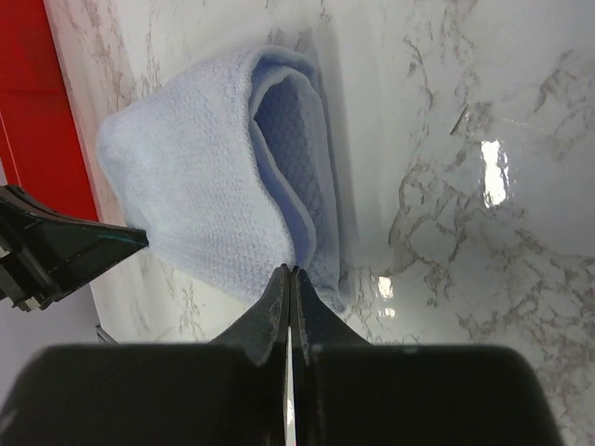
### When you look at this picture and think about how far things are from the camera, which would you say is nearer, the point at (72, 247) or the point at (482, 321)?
The point at (482, 321) is the nearer one.

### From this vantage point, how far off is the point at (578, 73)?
About 86 millimetres from the camera.

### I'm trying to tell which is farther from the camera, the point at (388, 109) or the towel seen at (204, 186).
The towel seen at (204, 186), by depth.

